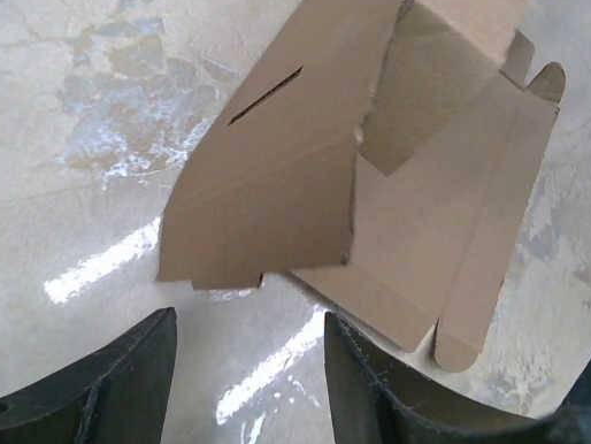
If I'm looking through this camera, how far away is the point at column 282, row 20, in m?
Somewhere near 0.260 metres.
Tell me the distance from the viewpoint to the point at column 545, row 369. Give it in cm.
Maybe 28.0 centimetres.
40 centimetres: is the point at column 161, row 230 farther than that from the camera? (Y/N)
N
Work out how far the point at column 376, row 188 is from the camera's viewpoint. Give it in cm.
Somewhere near 25.8 centimetres.
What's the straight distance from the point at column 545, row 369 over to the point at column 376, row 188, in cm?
I'd say 15.8 centimetres.
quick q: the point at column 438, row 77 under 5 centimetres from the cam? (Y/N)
N
